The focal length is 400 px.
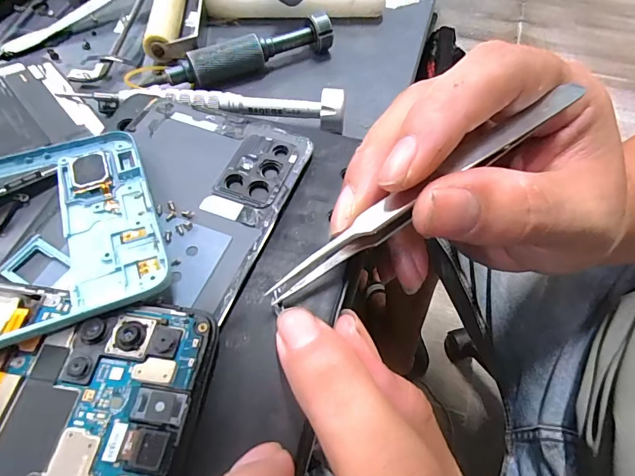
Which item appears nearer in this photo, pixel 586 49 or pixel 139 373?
pixel 139 373

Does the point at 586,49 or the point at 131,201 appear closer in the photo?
the point at 131,201

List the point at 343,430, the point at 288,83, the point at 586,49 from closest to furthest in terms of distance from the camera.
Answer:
1. the point at 343,430
2. the point at 288,83
3. the point at 586,49

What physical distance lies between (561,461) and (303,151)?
12.81 inches

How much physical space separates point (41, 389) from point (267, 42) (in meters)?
0.171

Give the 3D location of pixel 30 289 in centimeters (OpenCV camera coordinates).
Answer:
(-8.4, 1.5, 11.8)

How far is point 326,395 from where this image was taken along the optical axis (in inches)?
3.67

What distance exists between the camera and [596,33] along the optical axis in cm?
143.5

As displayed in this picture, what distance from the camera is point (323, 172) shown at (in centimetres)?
15.1

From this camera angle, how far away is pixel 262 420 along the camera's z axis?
0.350ft

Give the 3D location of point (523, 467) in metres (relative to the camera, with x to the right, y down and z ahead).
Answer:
(0.175, 0.196, 0.343)

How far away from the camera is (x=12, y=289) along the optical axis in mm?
116

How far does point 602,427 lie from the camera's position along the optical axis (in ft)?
0.899

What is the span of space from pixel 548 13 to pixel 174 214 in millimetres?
1801

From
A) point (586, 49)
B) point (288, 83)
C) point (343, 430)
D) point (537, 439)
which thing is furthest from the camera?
point (586, 49)

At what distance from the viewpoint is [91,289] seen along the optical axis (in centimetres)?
11.5

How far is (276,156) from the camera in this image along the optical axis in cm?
15.2

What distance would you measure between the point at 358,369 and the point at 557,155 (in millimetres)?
108

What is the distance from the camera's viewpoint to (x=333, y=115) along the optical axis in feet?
0.556

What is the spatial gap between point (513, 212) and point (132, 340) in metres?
0.111

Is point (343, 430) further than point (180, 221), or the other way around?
point (180, 221)

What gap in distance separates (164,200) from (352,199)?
6.7 centimetres

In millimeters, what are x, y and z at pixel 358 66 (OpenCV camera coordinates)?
(21, -89, 210)
